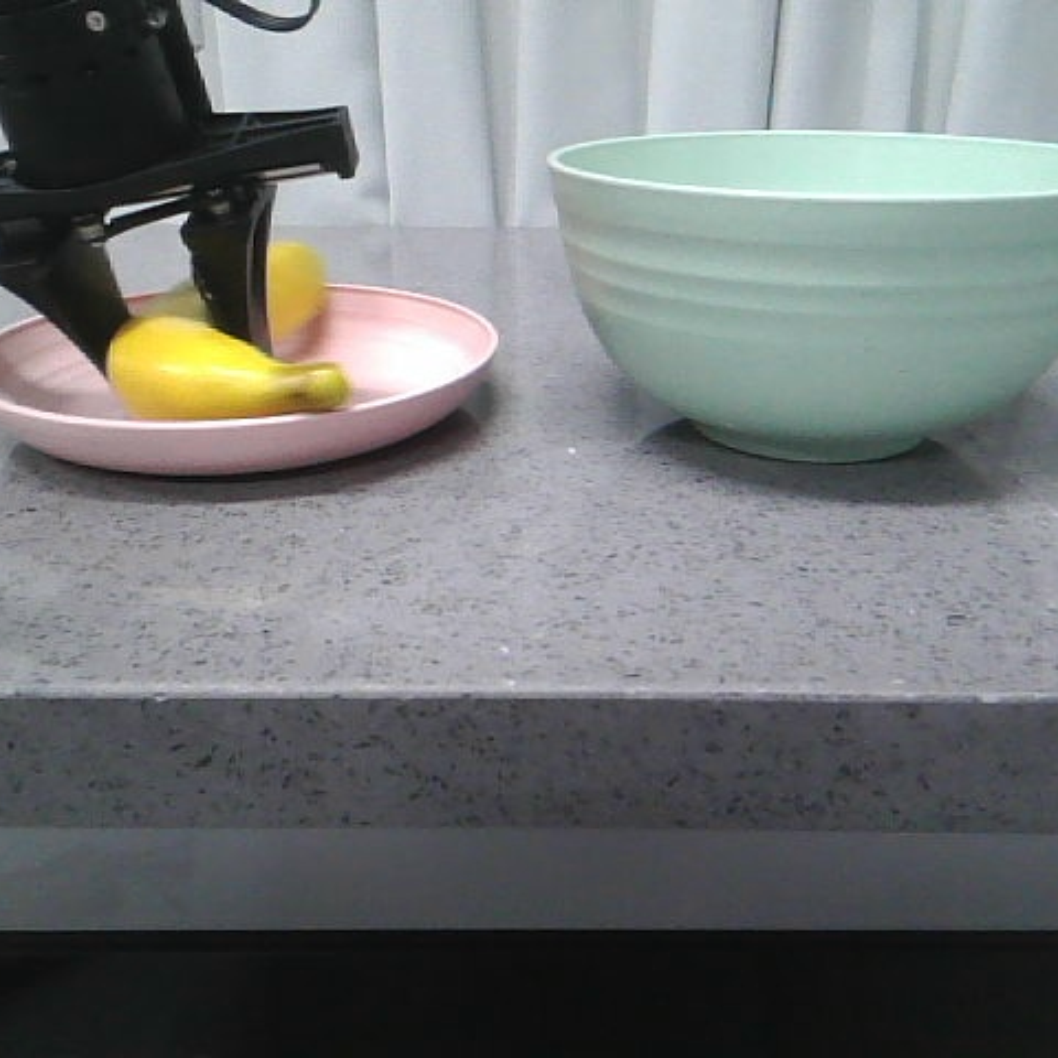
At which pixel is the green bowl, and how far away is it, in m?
(783, 296), 0.307 m
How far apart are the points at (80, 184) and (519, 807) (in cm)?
24.0
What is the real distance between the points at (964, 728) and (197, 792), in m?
0.18
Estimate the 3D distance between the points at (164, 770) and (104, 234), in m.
0.18
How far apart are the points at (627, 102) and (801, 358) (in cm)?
57.2
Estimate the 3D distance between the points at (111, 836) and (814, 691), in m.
0.19
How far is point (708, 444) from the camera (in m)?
0.39
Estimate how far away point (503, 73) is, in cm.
83.2
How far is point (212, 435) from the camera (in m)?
0.33
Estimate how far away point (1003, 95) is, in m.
0.79
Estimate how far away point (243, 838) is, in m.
0.29
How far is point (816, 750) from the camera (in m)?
0.26
